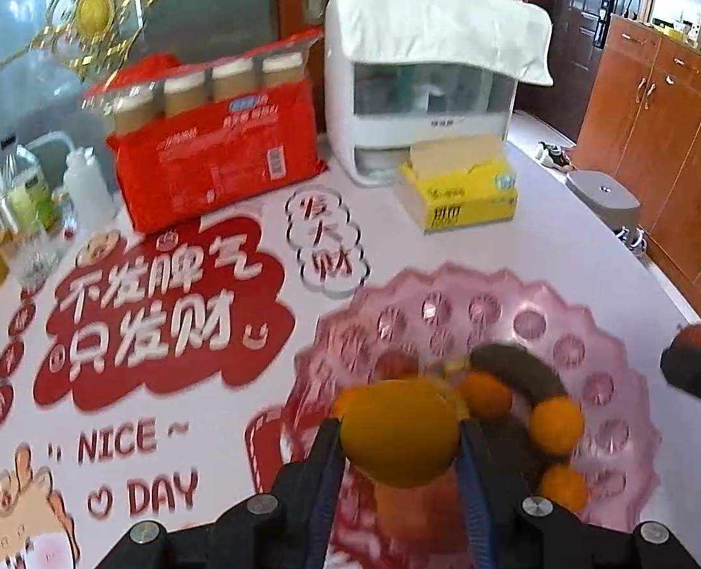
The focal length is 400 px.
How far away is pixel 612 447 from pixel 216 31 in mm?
728

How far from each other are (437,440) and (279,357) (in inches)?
10.72

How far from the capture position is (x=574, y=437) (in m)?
0.221

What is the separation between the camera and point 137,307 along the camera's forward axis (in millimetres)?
409

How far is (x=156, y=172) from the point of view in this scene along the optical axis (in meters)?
0.447

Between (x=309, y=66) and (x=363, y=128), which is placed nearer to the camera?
(x=363, y=128)

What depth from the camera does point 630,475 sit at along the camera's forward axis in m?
0.202

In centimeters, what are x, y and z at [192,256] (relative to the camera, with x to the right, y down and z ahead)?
(-19.6, -3.9, 46.5)

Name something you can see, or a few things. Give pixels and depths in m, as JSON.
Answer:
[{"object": "yellow tissue box", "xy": [459, 189], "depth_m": 0.457}, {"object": "dark avocado", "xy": [513, 369], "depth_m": 0.292}, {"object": "white appliance", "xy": [427, 86], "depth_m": 0.464}, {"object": "pink fruit bowl", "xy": [616, 384], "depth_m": 0.258}]

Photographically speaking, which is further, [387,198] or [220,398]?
[387,198]

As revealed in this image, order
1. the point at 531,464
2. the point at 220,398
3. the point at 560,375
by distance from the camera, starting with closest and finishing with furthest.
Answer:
1. the point at 531,464
2. the point at 560,375
3. the point at 220,398

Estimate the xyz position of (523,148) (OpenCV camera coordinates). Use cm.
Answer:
(108.7, -91.2, 229.5)

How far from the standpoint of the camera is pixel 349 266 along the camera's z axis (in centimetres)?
43.9

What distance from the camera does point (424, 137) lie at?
1.586 feet

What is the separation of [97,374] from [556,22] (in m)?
3.293

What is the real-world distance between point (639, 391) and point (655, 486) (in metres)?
0.082

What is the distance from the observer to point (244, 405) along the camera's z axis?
1.054ft

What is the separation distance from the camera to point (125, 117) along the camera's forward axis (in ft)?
1.295
